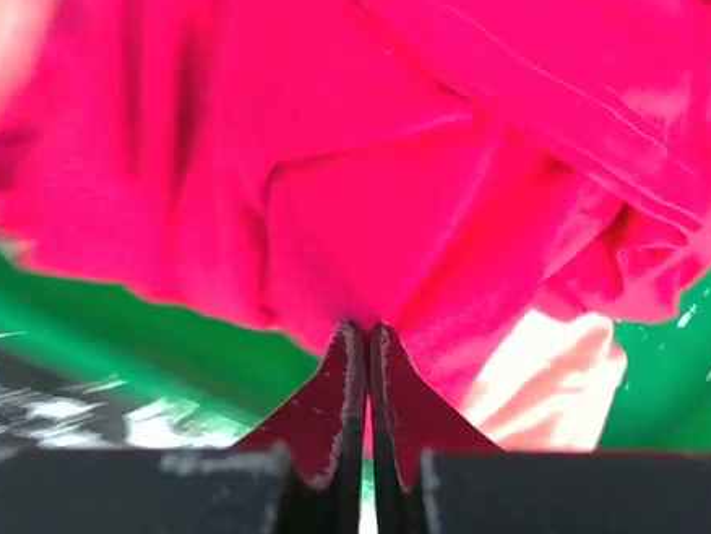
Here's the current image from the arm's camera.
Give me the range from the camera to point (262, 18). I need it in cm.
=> Point (262, 18) sits about 17.5cm away.
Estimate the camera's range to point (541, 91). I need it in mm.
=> The camera is 166mm from point (541, 91).
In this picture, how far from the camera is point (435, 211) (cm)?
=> It's roughly 16.0cm from the lens.
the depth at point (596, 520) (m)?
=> Roughly 0.032m from the viewpoint.
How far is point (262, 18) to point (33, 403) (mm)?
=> Around 204mm.
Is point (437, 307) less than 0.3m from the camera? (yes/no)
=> Yes
